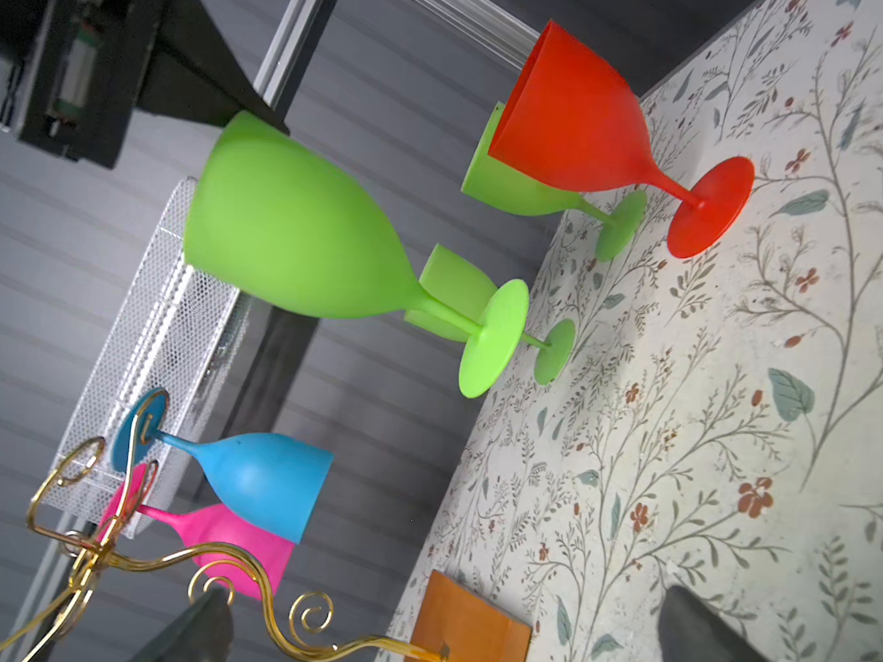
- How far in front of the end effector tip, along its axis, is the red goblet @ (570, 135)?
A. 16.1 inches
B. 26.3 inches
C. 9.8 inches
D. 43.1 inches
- C. 9.8 inches
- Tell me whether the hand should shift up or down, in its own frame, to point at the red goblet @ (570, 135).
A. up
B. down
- A. up
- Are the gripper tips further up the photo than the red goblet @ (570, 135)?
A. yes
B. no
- B. no
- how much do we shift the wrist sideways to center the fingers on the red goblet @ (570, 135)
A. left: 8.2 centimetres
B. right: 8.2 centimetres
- B. right: 8.2 centimetres
